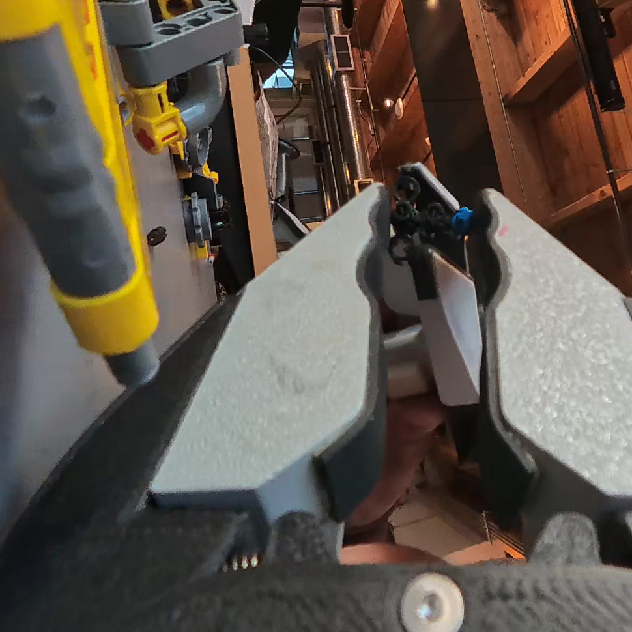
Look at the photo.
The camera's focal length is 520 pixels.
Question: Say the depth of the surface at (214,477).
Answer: 7.3 centimeters

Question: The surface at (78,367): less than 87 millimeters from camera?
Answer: no

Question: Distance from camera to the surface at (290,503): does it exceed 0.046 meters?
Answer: yes

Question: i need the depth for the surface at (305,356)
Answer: 8.6 centimeters

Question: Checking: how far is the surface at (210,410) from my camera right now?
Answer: 8.1 centimeters

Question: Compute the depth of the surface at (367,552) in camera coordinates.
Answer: 30.7 centimeters

